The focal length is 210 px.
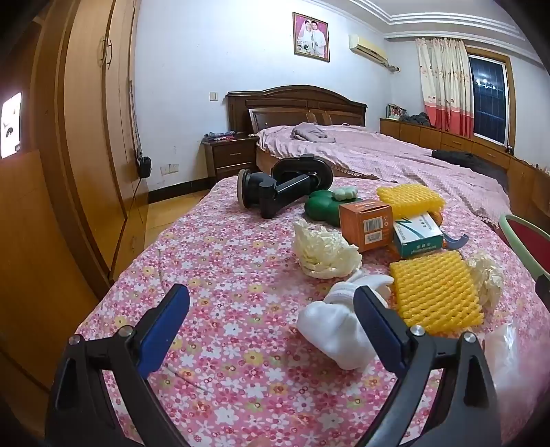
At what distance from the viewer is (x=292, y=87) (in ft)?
6.607

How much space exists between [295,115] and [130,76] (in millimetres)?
1741

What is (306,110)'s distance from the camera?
218.0cm

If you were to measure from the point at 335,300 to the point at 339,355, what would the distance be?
0.119 feet

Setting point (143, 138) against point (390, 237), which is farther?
point (143, 138)

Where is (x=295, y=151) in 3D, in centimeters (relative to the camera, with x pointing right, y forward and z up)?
(16.3, 141.3, 53.6)

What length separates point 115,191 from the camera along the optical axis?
69.3cm

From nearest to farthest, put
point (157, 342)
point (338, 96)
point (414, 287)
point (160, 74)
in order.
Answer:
1. point (157, 342)
2. point (414, 287)
3. point (160, 74)
4. point (338, 96)

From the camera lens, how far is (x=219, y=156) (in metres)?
1.707

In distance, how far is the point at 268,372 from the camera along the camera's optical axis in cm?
11.4

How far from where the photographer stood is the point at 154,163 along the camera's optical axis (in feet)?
5.707

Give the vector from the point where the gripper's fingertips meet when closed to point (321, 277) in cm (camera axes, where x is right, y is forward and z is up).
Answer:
(4.2, 4.2, -0.8)

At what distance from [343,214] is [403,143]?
2268 millimetres

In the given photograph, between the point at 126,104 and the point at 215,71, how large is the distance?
1.033 m

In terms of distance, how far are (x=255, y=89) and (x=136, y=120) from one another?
1.241 meters

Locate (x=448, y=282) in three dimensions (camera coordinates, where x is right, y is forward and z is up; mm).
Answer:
(146, 126, -46)

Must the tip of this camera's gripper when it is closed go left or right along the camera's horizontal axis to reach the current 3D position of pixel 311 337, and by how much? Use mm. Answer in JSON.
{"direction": "right", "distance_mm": 23}

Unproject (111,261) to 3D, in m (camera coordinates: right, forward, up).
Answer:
(-0.496, 0.505, -0.106)

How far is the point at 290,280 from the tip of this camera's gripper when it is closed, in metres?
0.066

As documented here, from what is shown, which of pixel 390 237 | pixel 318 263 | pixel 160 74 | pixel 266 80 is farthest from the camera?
pixel 266 80

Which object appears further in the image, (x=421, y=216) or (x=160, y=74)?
(x=160, y=74)

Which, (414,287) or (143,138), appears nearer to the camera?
(414,287)

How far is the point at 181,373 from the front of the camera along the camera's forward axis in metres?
0.109

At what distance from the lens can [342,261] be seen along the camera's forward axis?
0.164 meters

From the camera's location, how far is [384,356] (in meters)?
0.066

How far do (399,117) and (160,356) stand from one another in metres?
3.878

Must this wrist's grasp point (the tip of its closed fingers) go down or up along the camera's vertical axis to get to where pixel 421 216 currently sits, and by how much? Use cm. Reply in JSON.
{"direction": "up", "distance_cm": 4.7}
